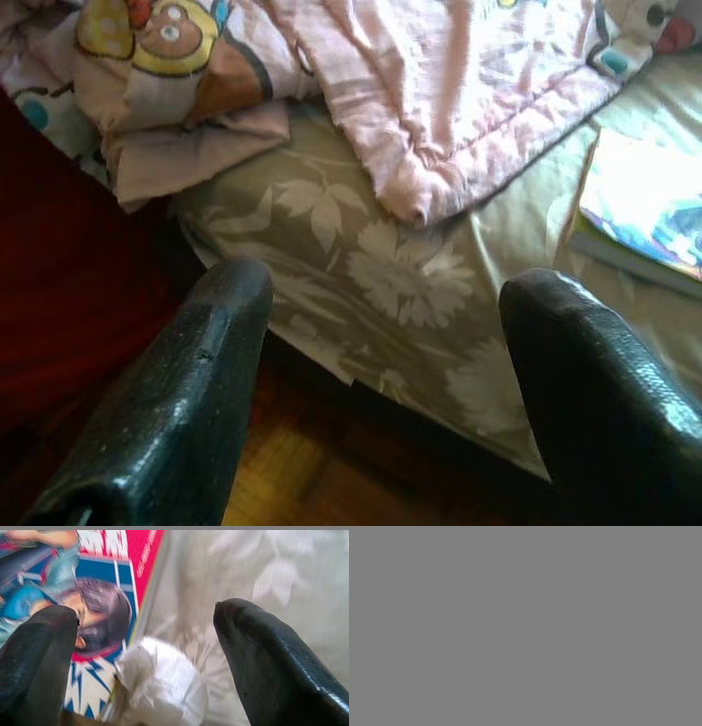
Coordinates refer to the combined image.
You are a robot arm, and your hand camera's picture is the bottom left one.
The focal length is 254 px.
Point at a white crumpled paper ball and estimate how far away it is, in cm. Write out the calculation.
Location: (163, 685)
Endpoints: (117, 678), (207, 692)
Size in pixels = √((207 − 117)² + (692 − 678)²) = 91 px
Actual size ≈ 4.6 cm
Depth = focal length × actual size / size in pixels = 254 × 4.6 / 91 = 12.8 cm
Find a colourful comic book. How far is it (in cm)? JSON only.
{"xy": [40, 577], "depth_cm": 17.4}
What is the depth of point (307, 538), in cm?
16.0
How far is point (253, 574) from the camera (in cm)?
15.8
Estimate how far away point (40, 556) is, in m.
0.180
